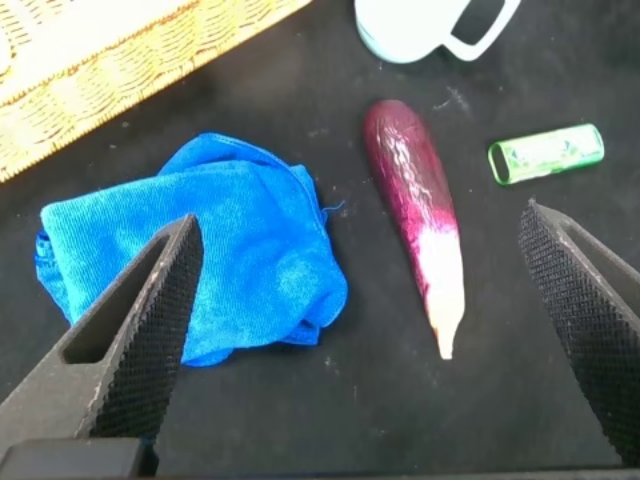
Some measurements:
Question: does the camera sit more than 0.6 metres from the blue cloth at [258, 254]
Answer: no

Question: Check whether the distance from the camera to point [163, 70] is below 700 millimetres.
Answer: yes

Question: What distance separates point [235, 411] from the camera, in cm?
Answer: 25.7

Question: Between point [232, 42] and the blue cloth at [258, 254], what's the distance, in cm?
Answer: 16.6

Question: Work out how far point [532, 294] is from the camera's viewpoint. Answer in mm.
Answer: 302

